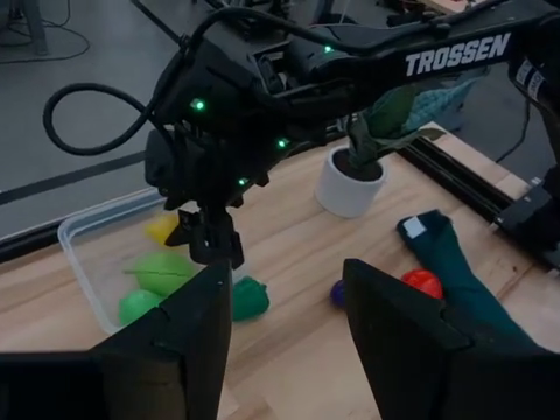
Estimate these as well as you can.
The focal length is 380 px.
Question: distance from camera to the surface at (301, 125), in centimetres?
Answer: 33.7 centimetres.

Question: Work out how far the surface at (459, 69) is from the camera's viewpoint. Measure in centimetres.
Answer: 34.4 centimetres.

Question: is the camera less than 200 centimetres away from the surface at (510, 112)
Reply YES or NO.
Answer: NO.

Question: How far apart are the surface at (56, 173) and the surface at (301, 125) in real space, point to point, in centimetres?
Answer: 172.0 centimetres.

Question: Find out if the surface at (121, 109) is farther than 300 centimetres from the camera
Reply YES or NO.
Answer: NO.

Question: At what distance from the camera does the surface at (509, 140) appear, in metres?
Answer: 2.942 metres.

